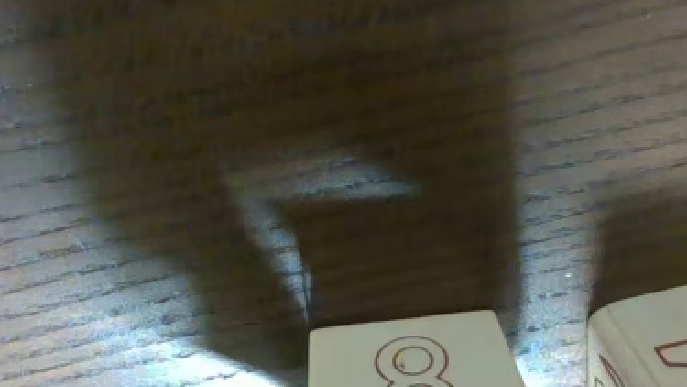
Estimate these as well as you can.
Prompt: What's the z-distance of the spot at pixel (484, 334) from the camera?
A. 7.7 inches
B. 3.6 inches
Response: B

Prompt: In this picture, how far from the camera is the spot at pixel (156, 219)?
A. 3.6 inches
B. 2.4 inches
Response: A

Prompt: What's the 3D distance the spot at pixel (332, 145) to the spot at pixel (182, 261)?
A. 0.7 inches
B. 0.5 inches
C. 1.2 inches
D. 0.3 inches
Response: C

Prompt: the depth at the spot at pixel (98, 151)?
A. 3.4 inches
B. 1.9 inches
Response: A

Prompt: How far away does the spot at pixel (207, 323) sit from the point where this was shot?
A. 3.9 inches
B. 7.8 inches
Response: A

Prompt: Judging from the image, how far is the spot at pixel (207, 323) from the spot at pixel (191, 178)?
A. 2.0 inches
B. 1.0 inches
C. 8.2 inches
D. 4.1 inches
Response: B

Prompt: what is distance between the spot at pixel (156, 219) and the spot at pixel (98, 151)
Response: 0.5 inches.

